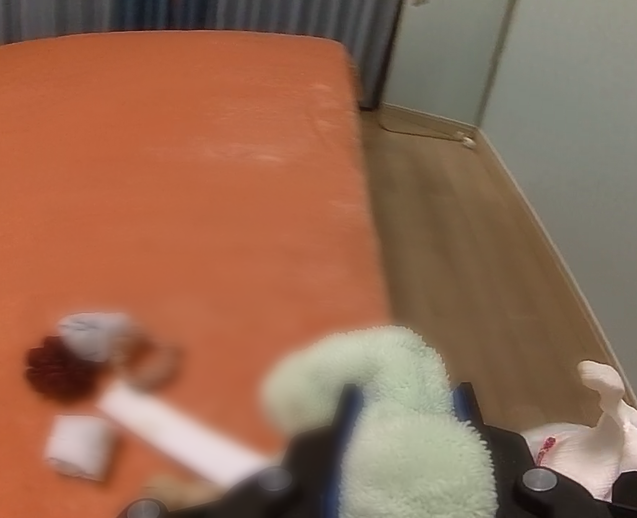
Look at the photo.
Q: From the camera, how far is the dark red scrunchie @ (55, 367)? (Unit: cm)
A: 39.6 centimeters
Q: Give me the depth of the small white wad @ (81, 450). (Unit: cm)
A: 33.0 centimeters
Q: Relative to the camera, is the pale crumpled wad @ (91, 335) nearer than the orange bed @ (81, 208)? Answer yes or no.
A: yes
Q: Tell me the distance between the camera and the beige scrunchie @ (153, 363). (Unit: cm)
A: 44.4 centimeters
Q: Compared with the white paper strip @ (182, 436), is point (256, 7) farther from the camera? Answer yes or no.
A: yes
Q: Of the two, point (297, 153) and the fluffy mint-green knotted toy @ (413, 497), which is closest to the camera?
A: the fluffy mint-green knotted toy @ (413, 497)
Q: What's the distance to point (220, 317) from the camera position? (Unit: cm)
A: 50.0 centimeters
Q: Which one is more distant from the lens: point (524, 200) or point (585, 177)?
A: point (524, 200)
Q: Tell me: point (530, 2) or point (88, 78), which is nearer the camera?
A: point (88, 78)
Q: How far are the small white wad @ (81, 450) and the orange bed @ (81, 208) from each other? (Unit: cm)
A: 40.6 centimeters
